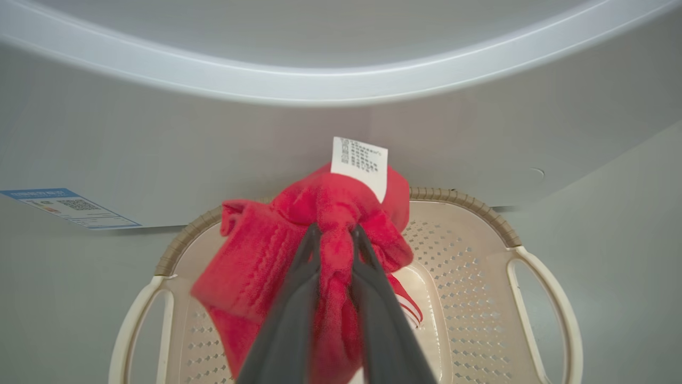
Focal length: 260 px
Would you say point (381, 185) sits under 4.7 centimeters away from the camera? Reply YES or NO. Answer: NO
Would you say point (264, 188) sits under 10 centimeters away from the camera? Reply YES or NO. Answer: NO
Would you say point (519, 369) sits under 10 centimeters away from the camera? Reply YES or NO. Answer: NO
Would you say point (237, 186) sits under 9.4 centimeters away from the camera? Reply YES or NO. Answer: NO
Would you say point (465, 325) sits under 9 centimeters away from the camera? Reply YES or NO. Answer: NO
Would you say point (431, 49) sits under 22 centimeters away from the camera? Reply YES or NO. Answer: YES
